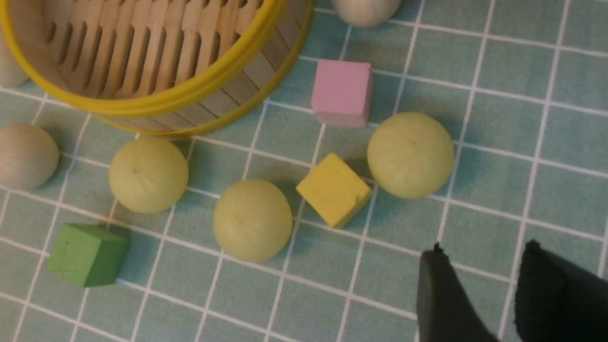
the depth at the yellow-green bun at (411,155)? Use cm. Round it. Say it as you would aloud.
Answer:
twenty-six centimetres
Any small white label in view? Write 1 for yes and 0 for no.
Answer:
0
